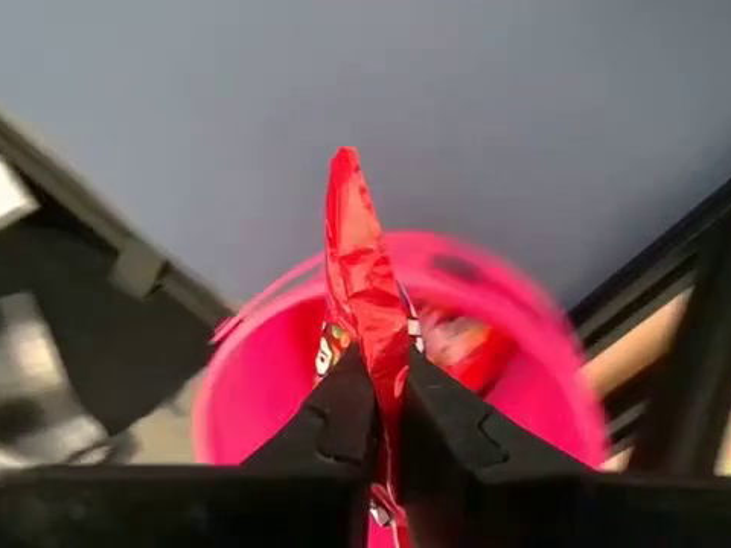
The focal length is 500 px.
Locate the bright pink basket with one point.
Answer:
(291, 387)

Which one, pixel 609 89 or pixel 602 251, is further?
pixel 602 251

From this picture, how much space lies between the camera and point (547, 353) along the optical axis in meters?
0.16

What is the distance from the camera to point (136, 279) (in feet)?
0.96

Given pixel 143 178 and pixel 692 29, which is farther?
pixel 143 178

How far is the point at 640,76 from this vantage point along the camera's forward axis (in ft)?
0.74

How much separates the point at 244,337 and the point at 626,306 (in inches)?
7.29

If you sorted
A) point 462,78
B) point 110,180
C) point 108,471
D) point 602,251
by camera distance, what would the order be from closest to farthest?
1. point 108,471
2. point 462,78
3. point 602,251
4. point 110,180

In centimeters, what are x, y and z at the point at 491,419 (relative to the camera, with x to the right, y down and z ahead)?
(1.8, 2.1, 7.1)

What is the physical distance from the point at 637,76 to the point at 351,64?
0.13 meters

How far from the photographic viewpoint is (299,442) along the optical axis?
62mm

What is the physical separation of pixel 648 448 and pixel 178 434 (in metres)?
0.28

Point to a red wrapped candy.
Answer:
(360, 250)

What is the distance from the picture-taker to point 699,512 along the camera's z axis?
0.120 feet

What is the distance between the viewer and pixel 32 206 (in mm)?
290

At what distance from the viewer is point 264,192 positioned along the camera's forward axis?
0.27 meters

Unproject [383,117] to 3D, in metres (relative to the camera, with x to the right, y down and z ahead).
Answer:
(0.008, -0.077, 0.245)

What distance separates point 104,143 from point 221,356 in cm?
17.0

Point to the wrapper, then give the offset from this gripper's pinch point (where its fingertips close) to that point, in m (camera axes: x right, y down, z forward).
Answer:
(367, 329), offset (-0.005, -0.009, -0.020)

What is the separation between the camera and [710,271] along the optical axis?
21.3 cm
